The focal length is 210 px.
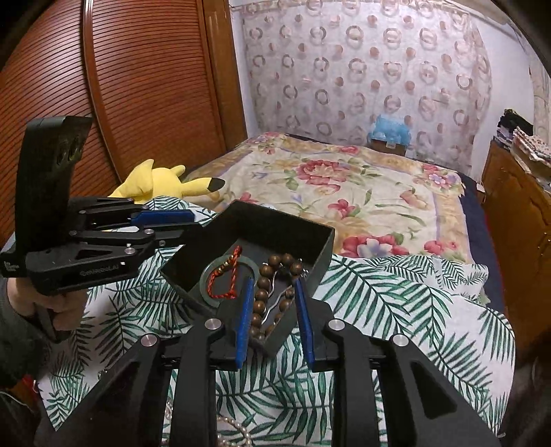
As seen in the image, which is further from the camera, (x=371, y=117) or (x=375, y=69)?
(x=371, y=117)

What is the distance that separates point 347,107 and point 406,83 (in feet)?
1.98

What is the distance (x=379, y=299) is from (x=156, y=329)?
0.805ft

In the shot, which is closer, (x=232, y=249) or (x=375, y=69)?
(x=232, y=249)

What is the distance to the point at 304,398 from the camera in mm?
136

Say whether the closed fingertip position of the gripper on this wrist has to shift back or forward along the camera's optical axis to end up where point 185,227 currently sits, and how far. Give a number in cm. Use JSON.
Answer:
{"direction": "forward", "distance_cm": 3.2}

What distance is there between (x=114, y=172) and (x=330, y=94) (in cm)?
175.4

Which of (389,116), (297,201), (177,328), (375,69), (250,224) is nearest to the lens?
(177,328)

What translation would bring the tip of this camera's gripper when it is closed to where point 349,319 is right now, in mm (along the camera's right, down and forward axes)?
(71, 48, 56)

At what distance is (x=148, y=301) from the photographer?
0.729ft

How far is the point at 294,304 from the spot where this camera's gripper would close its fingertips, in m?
0.04

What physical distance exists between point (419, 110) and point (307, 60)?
106.5 cm

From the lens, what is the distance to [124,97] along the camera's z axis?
617 millimetres

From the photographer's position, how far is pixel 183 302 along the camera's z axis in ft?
0.72

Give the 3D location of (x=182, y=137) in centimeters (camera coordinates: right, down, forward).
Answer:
(-50.1, -51.8, 100.2)

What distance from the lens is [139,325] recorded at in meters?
0.20

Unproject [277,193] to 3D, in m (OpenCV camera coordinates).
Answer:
(0.011, -0.157, 0.864)

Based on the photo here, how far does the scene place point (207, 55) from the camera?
877 millimetres

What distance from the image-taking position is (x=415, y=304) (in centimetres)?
17.9

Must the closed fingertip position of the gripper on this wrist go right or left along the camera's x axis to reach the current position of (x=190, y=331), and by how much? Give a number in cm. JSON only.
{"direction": "left", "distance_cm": 3.3}

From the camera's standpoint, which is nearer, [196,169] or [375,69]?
[196,169]

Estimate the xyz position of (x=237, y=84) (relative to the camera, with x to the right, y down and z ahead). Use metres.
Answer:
(-0.384, -1.519, 1.776)

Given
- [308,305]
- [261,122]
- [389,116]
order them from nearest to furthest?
[308,305] → [389,116] → [261,122]

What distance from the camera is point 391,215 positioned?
70.1 cm

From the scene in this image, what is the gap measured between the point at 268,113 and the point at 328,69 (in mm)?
802

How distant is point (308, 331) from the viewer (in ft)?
0.26

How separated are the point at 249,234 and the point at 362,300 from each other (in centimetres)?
15.5
